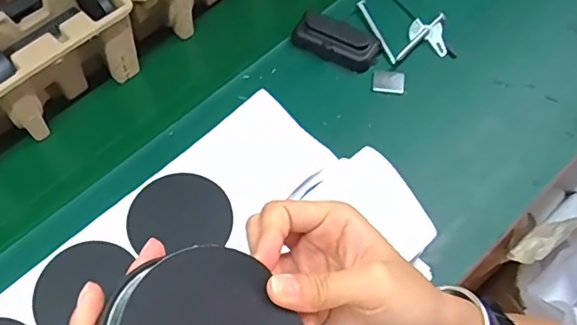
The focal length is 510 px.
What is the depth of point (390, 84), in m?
0.615
